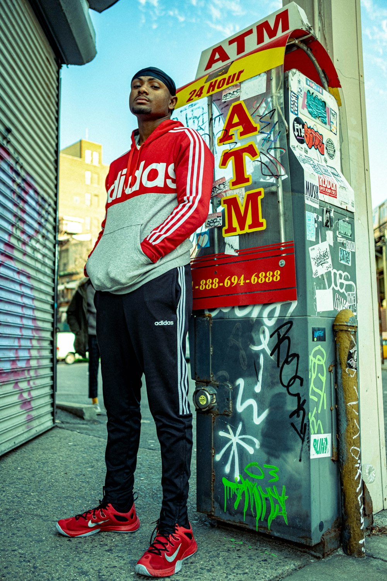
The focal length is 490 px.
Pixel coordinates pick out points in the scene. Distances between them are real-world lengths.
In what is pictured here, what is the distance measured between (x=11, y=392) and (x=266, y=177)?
2.76m

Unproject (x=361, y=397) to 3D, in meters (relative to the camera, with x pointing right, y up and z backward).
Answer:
(0.85, -0.55, -2.49)

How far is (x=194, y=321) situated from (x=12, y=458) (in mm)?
2026

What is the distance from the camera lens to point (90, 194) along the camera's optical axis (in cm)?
4991

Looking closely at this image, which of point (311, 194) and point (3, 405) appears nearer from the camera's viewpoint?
point (311, 194)

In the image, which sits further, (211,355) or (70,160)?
(70,160)

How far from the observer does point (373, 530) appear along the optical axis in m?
2.34

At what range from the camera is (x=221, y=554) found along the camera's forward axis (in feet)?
6.67

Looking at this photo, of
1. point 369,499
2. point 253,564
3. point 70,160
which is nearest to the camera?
point 253,564

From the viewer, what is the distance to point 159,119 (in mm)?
2383

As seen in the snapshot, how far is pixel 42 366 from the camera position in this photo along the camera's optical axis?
15.5 feet

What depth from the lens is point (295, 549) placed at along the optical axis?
6.79ft

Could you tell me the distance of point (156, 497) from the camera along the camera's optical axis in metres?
2.81

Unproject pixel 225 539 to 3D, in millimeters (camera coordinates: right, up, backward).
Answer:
(142, -1110, -2184)

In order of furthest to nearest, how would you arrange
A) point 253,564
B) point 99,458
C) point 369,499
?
point 99,458, point 369,499, point 253,564

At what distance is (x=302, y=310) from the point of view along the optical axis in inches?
81.1

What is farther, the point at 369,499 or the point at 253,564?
the point at 369,499

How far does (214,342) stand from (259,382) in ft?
1.02

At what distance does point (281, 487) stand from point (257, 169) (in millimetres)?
1396

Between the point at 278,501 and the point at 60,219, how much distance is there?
139 feet

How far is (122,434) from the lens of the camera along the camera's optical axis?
227 centimetres

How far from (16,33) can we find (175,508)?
3994mm

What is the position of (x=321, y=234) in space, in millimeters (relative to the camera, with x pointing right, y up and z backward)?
(576, 253, -2199)
